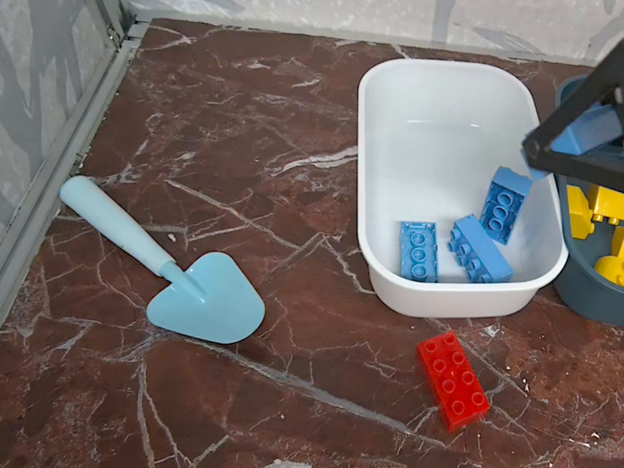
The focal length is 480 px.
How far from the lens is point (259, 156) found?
0.50 m

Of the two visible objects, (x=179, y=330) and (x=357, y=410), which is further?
(x=179, y=330)

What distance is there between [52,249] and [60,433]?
149 millimetres

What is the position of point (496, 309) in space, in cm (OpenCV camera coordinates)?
(14.6, 5.6, 35.7)

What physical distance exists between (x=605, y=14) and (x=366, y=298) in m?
0.47

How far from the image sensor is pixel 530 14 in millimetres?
581

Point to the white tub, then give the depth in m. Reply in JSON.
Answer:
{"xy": [449, 70], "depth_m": 0.468}

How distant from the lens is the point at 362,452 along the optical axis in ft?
1.08

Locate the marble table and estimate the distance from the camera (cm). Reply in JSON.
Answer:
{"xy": [270, 156], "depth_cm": 50.2}

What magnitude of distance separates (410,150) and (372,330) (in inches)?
7.59

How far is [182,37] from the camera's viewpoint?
2.033ft

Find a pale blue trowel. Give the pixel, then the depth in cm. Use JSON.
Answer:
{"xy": [202, 303], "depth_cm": 40.8}

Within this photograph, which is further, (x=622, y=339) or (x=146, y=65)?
(x=146, y=65)

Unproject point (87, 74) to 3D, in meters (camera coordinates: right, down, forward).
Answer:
(-0.243, -0.166, 0.661)

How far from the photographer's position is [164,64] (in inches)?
23.27

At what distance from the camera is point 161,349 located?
1.289 feet

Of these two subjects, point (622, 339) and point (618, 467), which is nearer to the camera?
point (618, 467)

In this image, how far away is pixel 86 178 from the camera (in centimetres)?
50.1

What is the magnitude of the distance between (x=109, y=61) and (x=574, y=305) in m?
0.58

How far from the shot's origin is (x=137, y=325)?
40.8 centimetres
